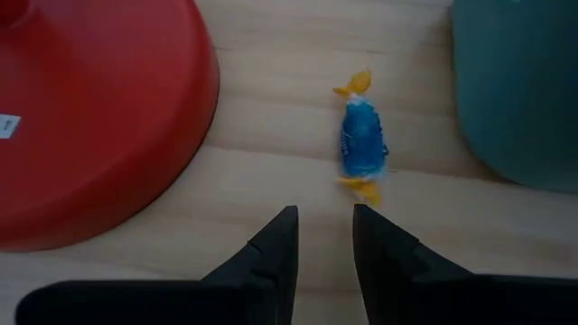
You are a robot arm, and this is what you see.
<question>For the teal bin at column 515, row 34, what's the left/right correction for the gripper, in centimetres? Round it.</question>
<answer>right by 6</answer>
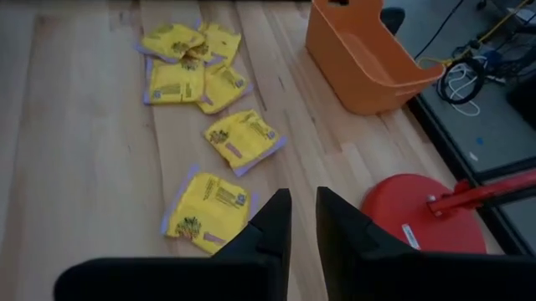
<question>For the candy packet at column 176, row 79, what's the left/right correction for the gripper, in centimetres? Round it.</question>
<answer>left by 14</answer>
